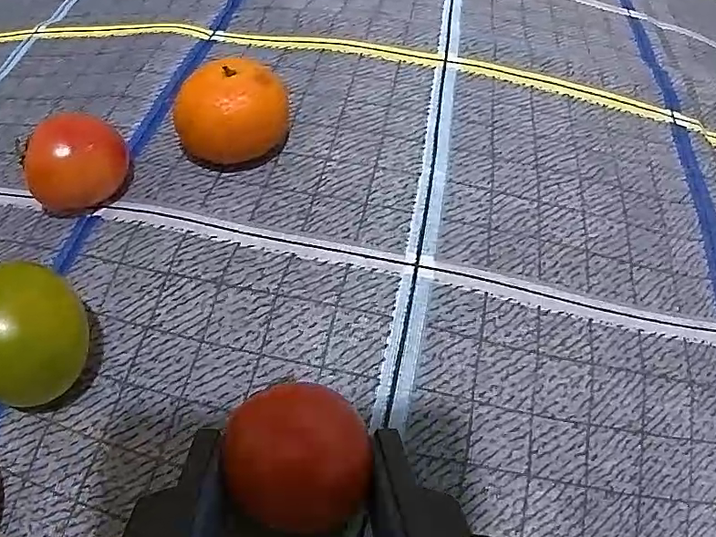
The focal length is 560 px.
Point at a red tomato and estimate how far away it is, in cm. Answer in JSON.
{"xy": [297, 447], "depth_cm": 10.2}
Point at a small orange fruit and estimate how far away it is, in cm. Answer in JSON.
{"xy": [232, 109], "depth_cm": 16.4}
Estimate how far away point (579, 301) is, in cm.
14.8
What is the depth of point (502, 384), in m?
0.136
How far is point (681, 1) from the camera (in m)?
0.268
